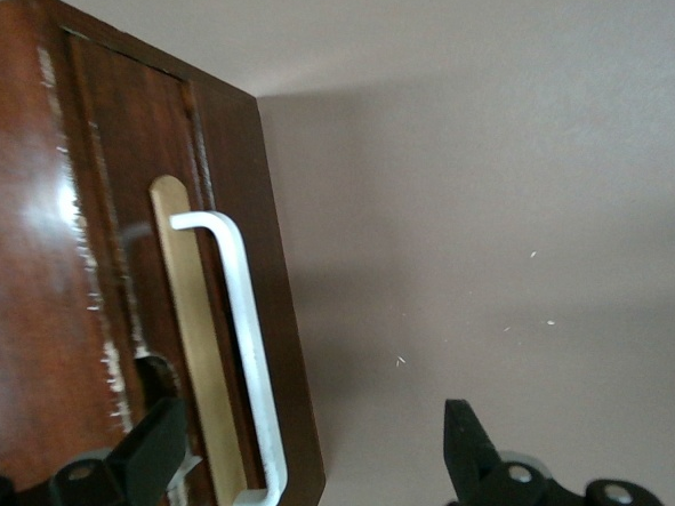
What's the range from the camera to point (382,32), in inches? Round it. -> 13 in
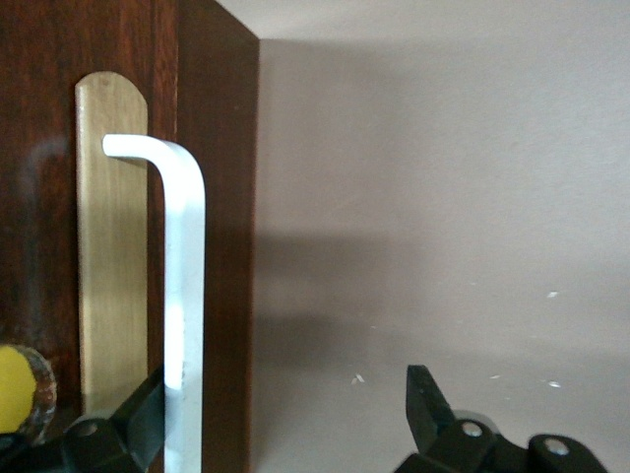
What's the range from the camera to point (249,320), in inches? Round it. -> 11 in
